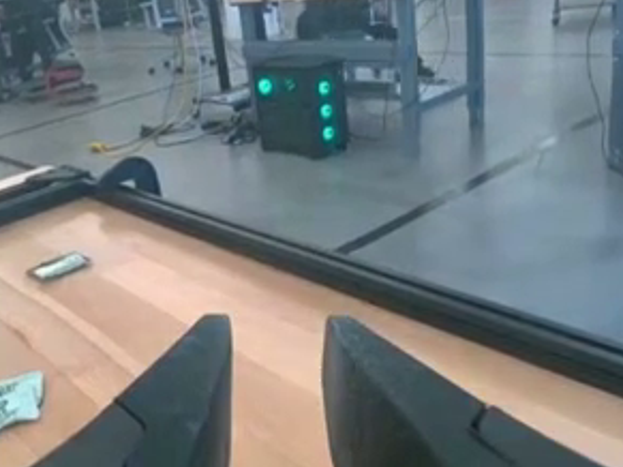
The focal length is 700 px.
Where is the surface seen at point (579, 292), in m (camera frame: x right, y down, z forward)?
(0.797, 0.179, 2.239)

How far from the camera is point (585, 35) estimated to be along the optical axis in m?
3.871

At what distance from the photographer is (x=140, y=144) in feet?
12.966

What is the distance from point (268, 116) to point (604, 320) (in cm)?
221.1

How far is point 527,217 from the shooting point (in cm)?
281.3

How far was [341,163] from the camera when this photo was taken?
3648 millimetres

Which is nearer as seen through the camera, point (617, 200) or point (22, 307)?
point (22, 307)

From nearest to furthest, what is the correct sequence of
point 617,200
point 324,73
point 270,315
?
point 270,315
point 617,200
point 324,73

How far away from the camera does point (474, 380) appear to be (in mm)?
410

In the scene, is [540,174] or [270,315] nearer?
[270,315]

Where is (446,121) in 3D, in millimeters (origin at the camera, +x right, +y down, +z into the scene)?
(743, -635, 4088)

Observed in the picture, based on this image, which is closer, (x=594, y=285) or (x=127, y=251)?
(x=127, y=251)

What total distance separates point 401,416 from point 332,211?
2985 mm

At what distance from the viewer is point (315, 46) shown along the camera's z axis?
3765 mm

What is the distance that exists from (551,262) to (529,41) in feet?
7.226

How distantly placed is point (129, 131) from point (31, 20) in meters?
1.204

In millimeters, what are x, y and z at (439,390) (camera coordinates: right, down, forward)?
(14, 18, 80)

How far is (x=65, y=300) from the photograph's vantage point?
552 millimetres

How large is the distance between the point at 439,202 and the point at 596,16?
1548 mm

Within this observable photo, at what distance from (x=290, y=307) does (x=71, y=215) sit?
1.188 feet

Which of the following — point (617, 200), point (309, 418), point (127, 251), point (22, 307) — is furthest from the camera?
point (617, 200)

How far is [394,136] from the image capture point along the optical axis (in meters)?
3.990

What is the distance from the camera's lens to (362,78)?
12.992 feet
